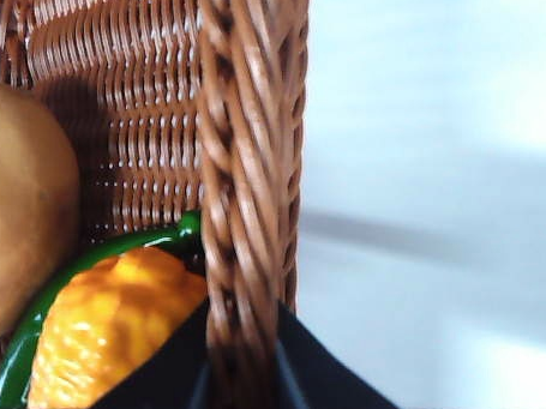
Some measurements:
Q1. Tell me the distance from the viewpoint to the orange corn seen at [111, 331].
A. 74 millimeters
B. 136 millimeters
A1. B. 136 millimeters

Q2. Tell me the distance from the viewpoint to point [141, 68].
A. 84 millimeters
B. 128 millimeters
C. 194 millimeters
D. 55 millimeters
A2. C. 194 millimeters

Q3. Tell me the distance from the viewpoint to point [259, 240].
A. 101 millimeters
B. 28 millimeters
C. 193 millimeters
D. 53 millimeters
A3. A. 101 millimeters

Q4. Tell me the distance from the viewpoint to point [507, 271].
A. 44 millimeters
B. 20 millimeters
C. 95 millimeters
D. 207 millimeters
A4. D. 207 millimeters

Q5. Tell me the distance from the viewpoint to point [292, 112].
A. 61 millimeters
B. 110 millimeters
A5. B. 110 millimeters

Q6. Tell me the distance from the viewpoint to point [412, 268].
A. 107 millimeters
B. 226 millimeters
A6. B. 226 millimeters

